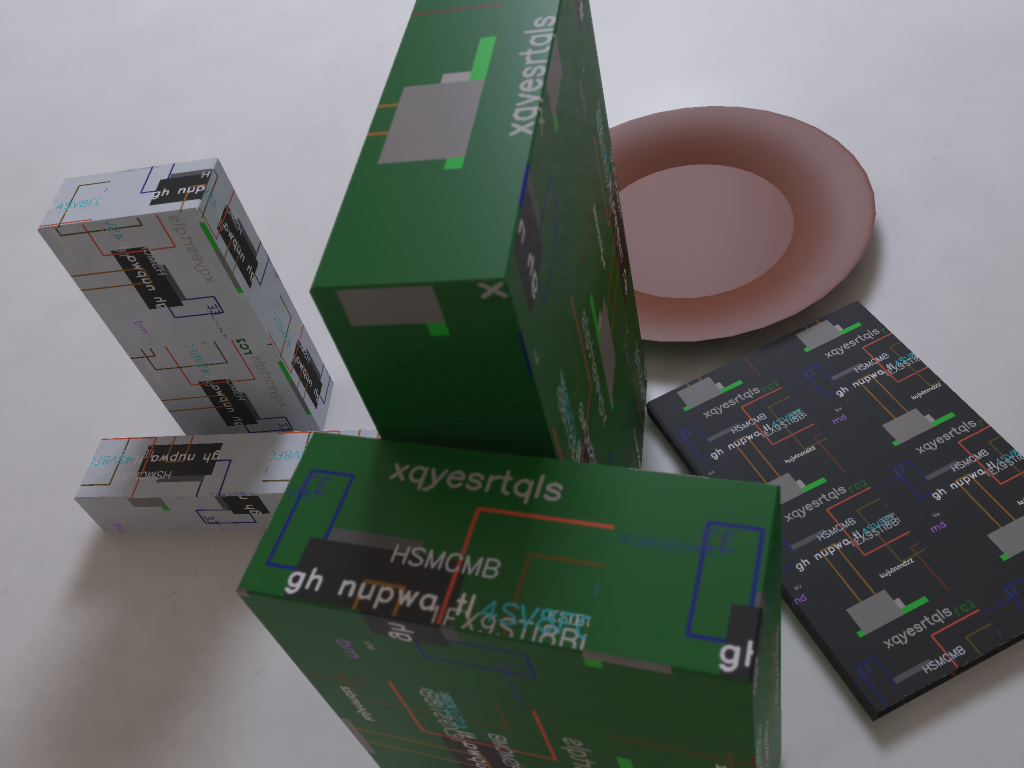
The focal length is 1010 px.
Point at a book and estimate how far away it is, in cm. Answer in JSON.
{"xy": [869, 500], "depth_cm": 49.1}
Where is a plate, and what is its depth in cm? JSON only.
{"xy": [735, 218], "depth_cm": 64.6}
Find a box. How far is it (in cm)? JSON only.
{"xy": [490, 243], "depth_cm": 27.2}
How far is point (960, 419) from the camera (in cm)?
51.0
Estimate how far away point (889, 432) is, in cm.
51.3
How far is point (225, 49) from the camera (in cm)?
93.7
